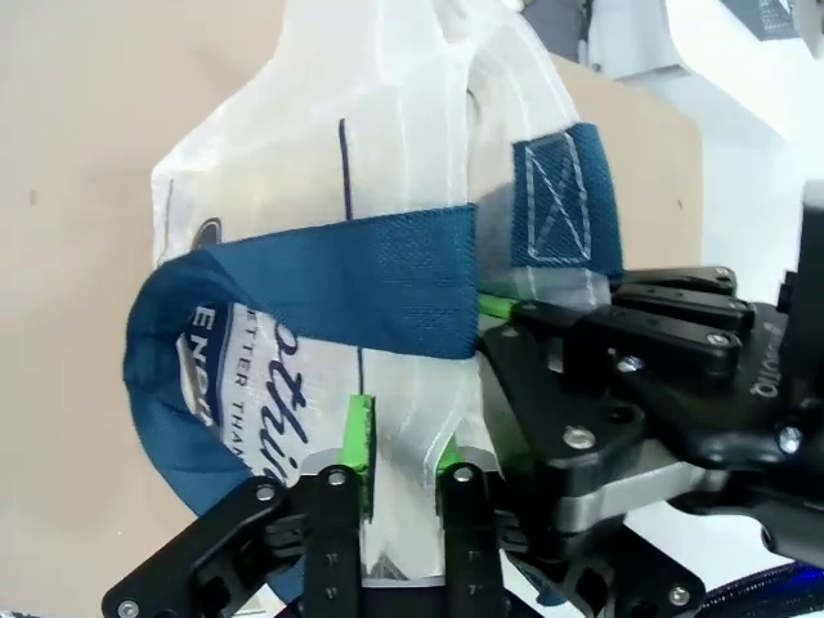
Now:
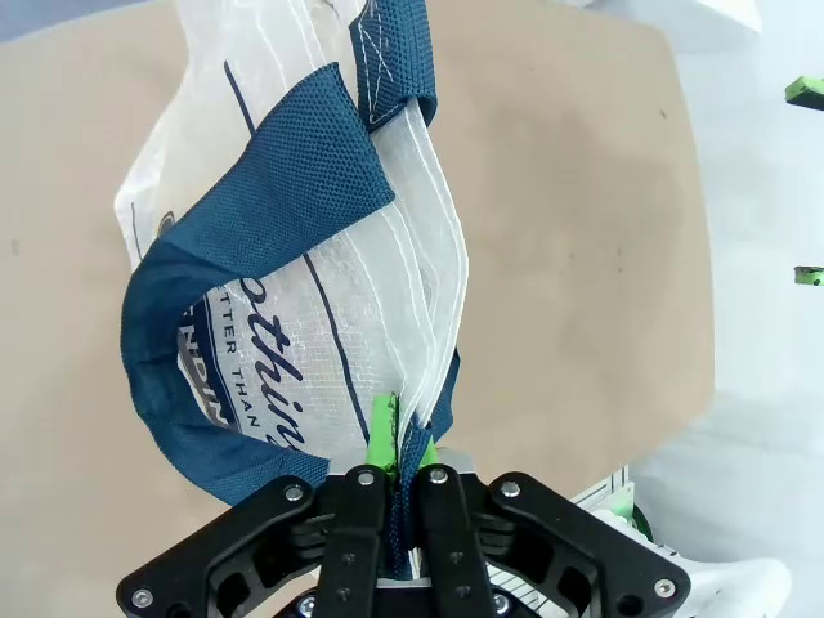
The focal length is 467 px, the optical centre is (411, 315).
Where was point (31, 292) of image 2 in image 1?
[42, 247]
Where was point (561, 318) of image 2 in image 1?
hidden
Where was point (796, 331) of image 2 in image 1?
hidden
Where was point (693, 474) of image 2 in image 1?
hidden
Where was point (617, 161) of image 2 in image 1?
[627, 242]
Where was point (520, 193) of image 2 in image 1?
hidden
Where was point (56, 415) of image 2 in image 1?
[41, 374]
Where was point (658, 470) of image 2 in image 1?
hidden
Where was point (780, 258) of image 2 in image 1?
hidden
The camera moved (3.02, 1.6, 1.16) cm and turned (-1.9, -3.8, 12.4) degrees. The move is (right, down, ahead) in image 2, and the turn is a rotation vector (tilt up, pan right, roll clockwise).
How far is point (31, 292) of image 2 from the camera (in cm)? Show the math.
In image 1: (42, 247)
Lens distortion: too large to triangulate
Estimated depth ~ 28.0 cm
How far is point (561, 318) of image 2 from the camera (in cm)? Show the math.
In image 1: hidden, so can't triangulate
Estimated depth ~ 48.0 cm
